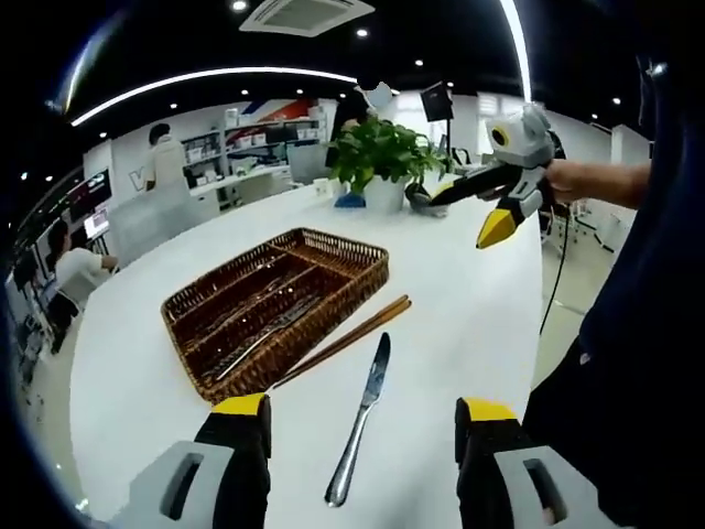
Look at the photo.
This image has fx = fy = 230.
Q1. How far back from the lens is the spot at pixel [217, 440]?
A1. 0.060 metres

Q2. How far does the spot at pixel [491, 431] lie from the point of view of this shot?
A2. 0.066 metres

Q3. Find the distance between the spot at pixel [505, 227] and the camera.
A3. 0.172 metres

